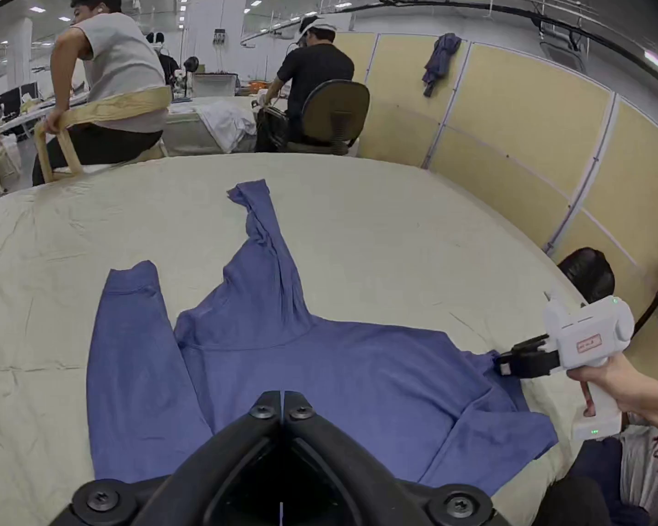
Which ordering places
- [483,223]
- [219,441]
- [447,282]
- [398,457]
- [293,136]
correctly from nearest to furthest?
[219,441]
[398,457]
[447,282]
[483,223]
[293,136]

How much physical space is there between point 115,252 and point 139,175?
0.36 meters

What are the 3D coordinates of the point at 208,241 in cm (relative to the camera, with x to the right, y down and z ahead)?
(-20.7, -4.0, 41.8)

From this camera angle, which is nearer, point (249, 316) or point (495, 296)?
point (249, 316)

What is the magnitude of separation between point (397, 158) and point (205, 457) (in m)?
2.16

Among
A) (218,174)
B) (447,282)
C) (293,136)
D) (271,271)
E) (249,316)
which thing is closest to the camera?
(249,316)

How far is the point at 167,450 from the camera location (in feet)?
0.56

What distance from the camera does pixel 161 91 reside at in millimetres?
692

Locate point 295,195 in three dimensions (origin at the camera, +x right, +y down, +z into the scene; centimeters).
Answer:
(-8.0, -16.5, 62.1)

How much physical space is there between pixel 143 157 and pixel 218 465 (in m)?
1.21

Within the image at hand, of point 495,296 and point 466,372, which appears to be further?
point 495,296

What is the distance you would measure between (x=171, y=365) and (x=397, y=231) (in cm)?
53.2

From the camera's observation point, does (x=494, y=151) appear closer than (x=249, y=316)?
No

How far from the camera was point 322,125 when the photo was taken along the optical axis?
129.7cm

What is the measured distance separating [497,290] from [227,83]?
6200mm

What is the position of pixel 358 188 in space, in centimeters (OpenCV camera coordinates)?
(9.2, -22.1, 76.0)

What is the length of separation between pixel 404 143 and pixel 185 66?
15.001 feet

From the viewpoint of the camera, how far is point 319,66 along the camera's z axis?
1.14m

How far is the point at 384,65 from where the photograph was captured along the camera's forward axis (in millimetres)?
1829

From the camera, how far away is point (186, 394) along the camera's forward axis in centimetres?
22.2

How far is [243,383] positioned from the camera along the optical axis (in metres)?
0.25

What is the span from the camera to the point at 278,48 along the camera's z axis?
502.3 cm

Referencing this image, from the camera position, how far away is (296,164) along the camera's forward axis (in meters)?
0.81
